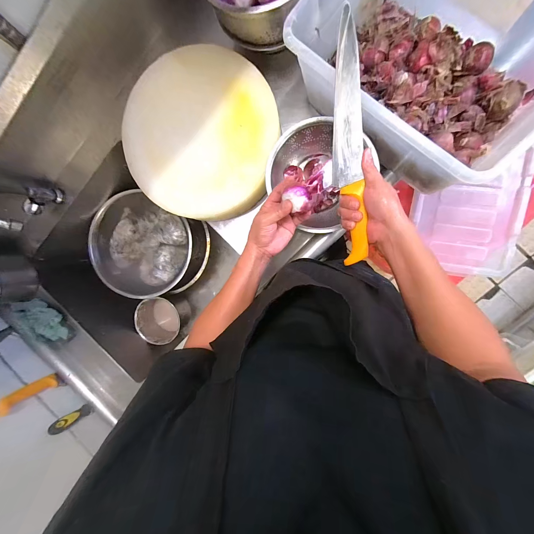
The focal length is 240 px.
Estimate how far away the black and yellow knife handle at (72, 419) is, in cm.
62.5
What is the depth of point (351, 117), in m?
0.37
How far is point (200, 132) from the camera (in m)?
0.50
